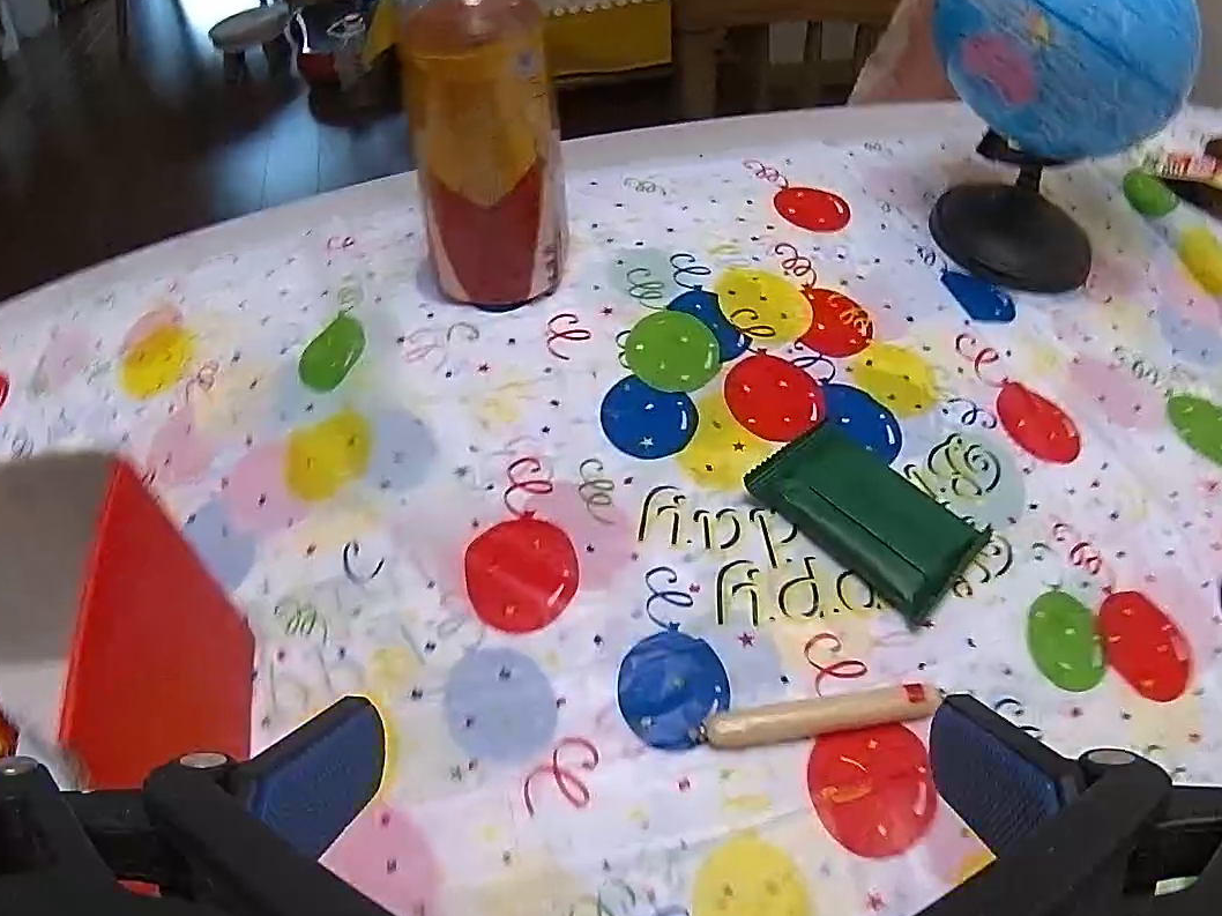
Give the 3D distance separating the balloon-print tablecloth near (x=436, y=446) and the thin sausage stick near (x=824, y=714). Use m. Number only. 0.192
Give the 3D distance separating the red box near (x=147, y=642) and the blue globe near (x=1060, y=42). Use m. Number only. 0.404
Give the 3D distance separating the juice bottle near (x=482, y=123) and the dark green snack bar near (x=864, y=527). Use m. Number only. 0.225
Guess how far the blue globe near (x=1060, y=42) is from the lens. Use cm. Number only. 30.2
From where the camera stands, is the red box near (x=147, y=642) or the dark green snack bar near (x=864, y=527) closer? red box
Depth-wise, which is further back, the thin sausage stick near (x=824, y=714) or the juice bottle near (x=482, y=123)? juice bottle
